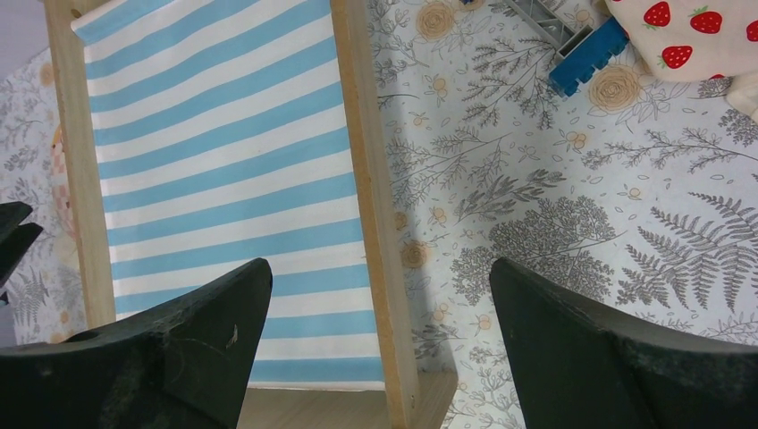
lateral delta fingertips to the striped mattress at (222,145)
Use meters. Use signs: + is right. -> -0.162
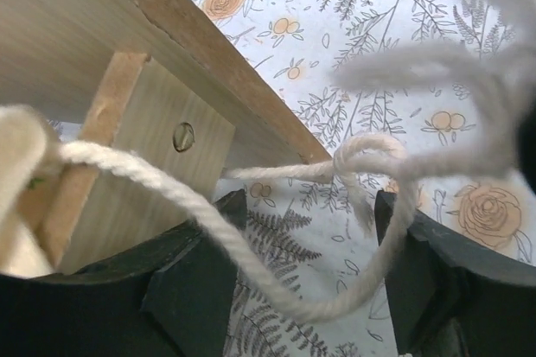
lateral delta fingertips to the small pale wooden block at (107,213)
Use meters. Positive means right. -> -0.051
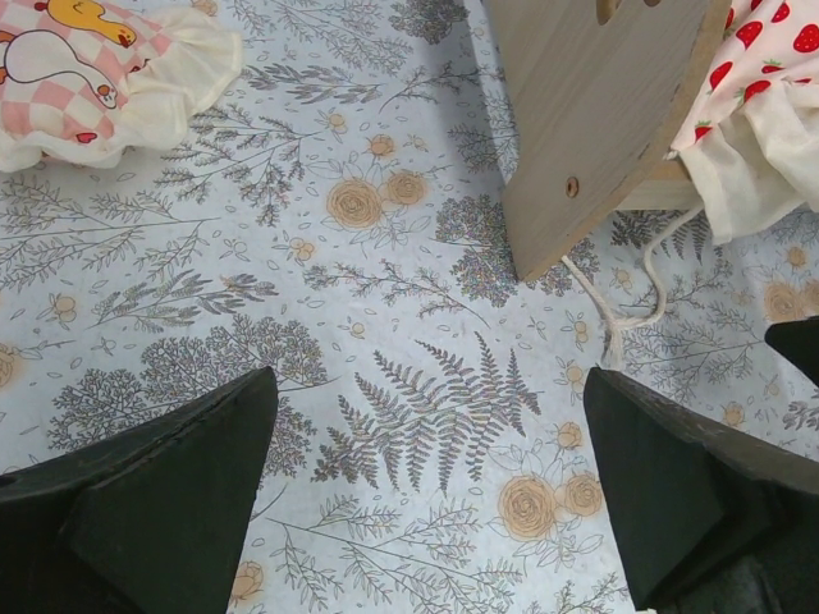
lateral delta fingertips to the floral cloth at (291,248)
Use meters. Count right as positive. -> -0.098
